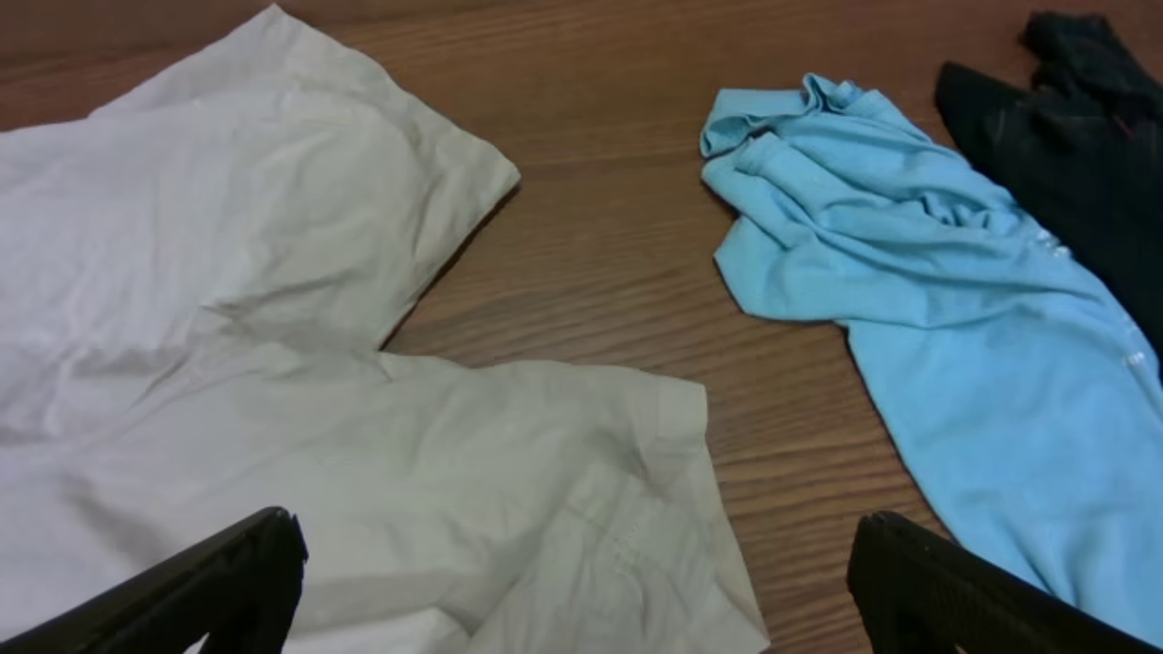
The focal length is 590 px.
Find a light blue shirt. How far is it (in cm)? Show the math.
Position in the image: (882, 244)
Endpoints: (886, 419), (1067, 251)
Apparent size = √((1067 − 886)² + (419 − 251)²) = 247 px
Physical size ≈ 13.9 cm
Distance = focal length × physical size ÷ apparent size = 590 × 13.9 ÷ 247 = 33.2 cm
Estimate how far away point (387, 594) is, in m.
0.28
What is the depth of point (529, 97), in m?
0.42
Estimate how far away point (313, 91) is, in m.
0.39
